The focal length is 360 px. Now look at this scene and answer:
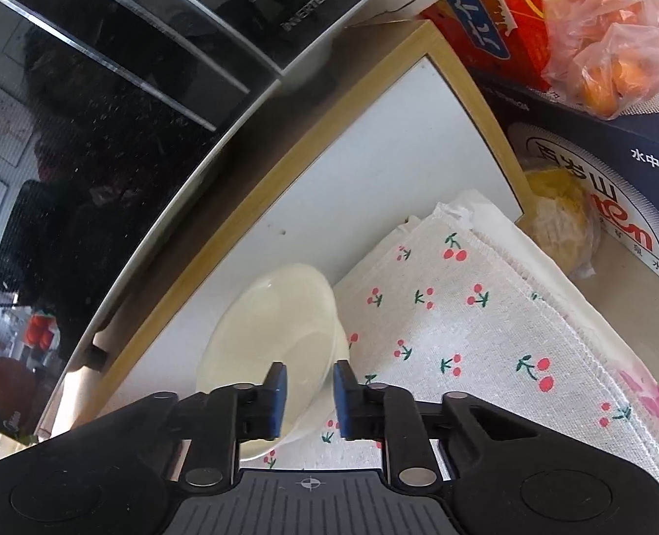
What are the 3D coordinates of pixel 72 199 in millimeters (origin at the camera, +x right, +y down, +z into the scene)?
(-128, -36, 149)

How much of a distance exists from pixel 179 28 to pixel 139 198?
8.2 cm

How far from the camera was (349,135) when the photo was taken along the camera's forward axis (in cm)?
21.3

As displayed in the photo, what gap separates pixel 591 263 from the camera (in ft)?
1.332

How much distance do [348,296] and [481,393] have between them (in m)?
0.114

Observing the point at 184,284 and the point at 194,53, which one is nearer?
the point at 194,53

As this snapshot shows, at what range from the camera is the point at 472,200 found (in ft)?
0.661

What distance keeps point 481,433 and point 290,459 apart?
0.156 metres

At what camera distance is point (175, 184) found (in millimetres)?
158

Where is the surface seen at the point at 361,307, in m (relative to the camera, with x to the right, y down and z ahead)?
(0.019, 0.024, 0.220)

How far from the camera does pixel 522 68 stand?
1.047 feet

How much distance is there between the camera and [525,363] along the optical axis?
0.131 metres

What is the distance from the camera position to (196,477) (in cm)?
5.3

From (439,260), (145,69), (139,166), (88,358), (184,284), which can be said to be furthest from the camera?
(88,358)

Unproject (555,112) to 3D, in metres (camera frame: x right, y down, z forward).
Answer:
(0.242, -0.167, 0.309)

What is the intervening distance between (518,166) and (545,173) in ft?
0.577

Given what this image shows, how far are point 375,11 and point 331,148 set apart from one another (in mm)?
108

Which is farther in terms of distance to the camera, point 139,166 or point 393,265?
point 393,265

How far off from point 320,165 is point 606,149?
28.8 cm

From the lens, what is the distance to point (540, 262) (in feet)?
0.506

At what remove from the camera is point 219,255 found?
23.5 centimetres

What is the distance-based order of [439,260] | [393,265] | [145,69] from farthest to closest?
[393,265], [439,260], [145,69]

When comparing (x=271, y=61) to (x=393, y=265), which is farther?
(x=393, y=265)
